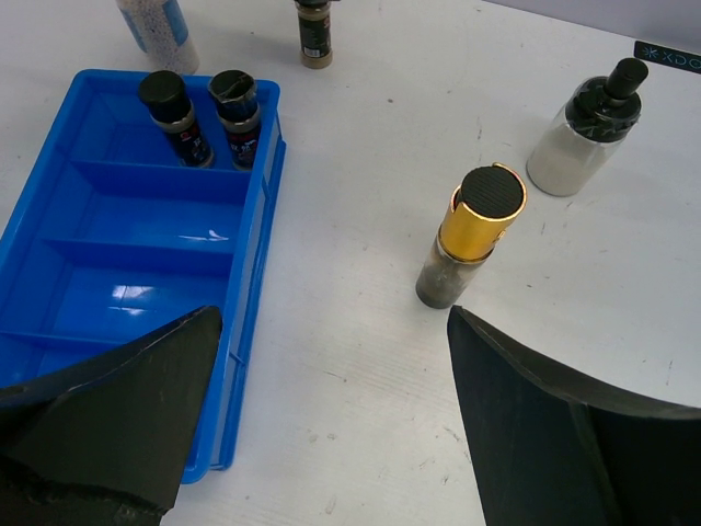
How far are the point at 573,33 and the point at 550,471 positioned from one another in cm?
65.4

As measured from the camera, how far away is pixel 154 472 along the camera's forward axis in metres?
0.103

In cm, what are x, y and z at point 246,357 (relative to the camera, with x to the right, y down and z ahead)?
(-9.1, 7.8, 37.7)

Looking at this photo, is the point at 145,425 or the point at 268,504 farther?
the point at 268,504

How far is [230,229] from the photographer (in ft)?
1.417

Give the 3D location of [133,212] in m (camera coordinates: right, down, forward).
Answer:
(-0.224, -0.059, 0.439)

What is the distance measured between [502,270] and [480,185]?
18.6cm

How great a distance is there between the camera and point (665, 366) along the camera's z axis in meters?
0.390

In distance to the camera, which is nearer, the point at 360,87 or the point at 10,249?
the point at 10,249

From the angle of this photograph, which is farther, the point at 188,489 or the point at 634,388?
the point at 634,388

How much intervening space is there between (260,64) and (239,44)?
45 millimetres

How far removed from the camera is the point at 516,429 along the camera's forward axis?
0.090m

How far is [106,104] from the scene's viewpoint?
43.6 cm

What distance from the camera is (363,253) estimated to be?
16.98 inches

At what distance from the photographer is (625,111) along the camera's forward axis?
36.6 centimetres

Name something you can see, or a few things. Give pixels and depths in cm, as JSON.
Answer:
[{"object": "gold-collared bottle", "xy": [474, 232], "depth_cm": 27.3}]

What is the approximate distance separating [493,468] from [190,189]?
1.298ft

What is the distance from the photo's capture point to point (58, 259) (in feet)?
1.274
